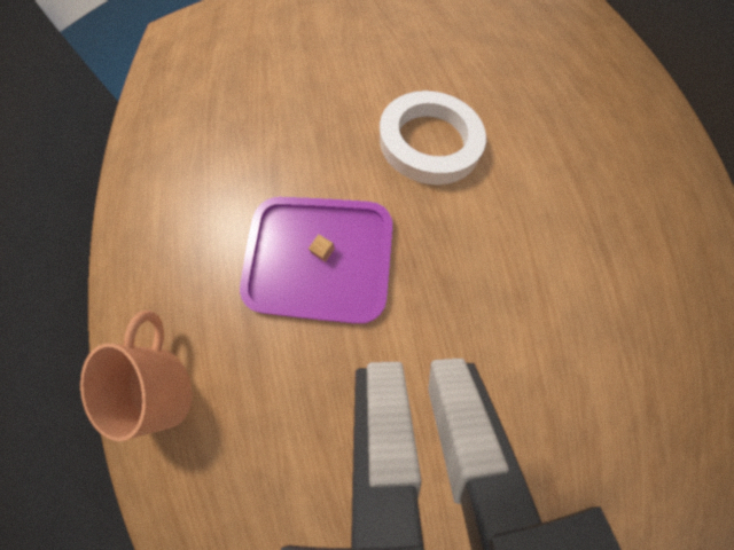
> Distance of the mug at (122, 386) from the lens?
Approx. 27.2 centimetres
> Distance of the tray at (307, 277) from the lens?
Approx. 31.0 centimetres
> Distance of the surface at (301, 499) from the lens?
Approx. 26.1 centimetres
> Distance of the block at (321, 248) from the lens?
Approx. 29.9 centimetres
